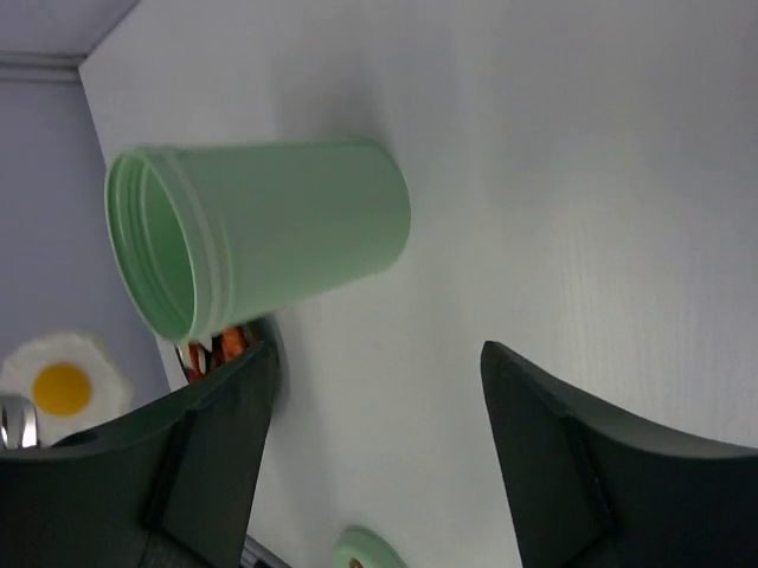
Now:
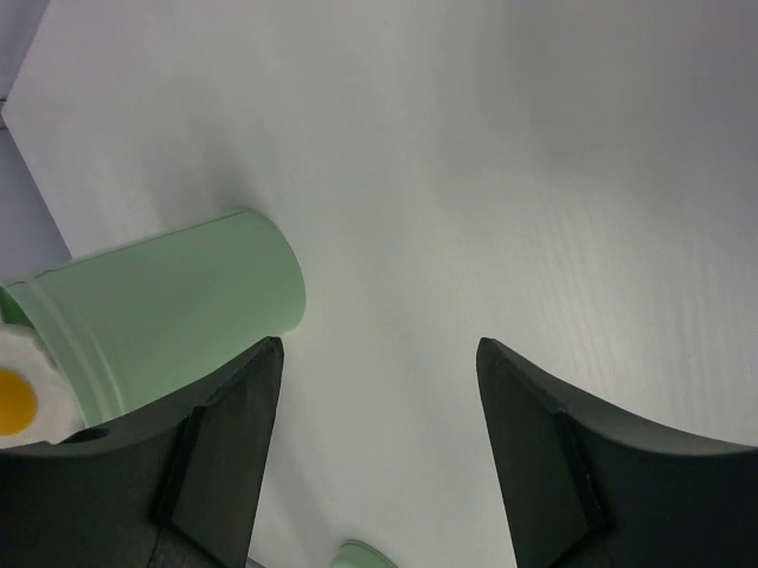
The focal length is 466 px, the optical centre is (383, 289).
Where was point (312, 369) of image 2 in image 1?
[355, 358]
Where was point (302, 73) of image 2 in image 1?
[415, 91]
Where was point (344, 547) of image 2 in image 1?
[347, 532]
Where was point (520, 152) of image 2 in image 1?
[614, 200]
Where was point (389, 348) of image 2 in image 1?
[441, 351]
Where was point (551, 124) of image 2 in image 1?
[649, 183]
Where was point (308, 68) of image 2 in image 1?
[422, 87]
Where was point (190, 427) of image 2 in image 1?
on the gripper
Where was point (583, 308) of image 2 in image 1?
[642, 345]
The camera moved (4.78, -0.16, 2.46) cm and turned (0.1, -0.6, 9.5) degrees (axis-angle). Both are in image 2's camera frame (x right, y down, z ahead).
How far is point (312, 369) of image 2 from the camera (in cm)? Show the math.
Match in image 1: (355, 358)
Lens distortion: small
Without the rotation = (355, 358) rotated by (-0.1, 0.6, -9.5) degrees = (372, 362)
Parallax in x = 372 − 312 = 60 px
Pixels from centre = 372 − 383 = -11 px
Depth = (focal length × move right − pixels from centre × move ahead) ÷ parallax = (466 × 4.78 − (-11) × 2.46) ÷ 60 = (2227.48 − (-27.06)) ÷ 60 = 2254.54 ÷ 60 = 37.6 cm
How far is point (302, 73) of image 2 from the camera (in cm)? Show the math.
Match in image 1: (415, 91)
Lens distortion: small
Without the rotation = (415, 91) rotated by (-0.1, 0.6, -9.5) degrees = (387, 89)
Parallax in x = 387 − 302 = 85 px
Pixels from centre = 387 − 383 = 4 px
Depth = (focal length × move right − pixels from centre × move ahead) ÷ parallax = (466 × 4.78 − 4 × 2.46) ÷ 85 = (2227.48 − 9.84) ÷ 85 = 2217.64 ÷ 85 = 26.1 cm
